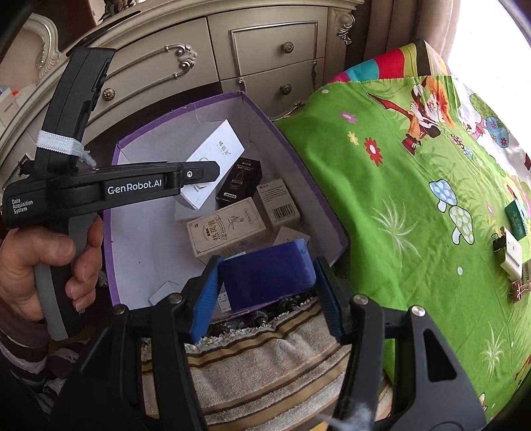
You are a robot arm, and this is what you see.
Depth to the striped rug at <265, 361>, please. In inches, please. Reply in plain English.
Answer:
Relative to the camera, the striped rug at <265, 361> sits at a depth of 4.2 inches.
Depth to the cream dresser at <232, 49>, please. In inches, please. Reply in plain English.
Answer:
Relative to the camera, the cream dresser at <232, 49> sits at a depth of 11.9 inches.
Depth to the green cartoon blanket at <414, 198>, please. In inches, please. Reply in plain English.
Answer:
Relative to the camera, the green cartoon blanket at <414, 198> sits at a depth of 7.5 inches.
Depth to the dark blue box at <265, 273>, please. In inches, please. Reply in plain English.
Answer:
Relative to the camera, the dark blue box at <265, 273> sits at a depth of 3.9 inches.
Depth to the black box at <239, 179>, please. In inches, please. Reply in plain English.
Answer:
Relative to the camera, the black box at <239, 179> sits at a depth of 11.9 inches.
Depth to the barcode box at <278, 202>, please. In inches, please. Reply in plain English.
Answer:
Relative to the camera, the barcode box at <278, 202> sits at a depth of 11.0 inches.
